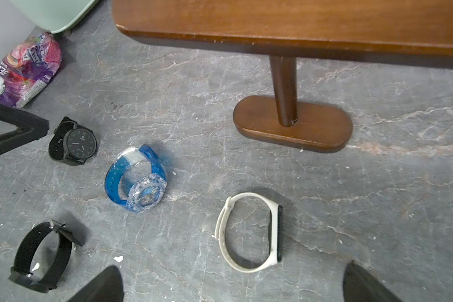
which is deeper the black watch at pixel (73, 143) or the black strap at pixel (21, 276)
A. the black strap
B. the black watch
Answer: B
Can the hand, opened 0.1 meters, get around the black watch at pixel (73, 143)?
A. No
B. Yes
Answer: B
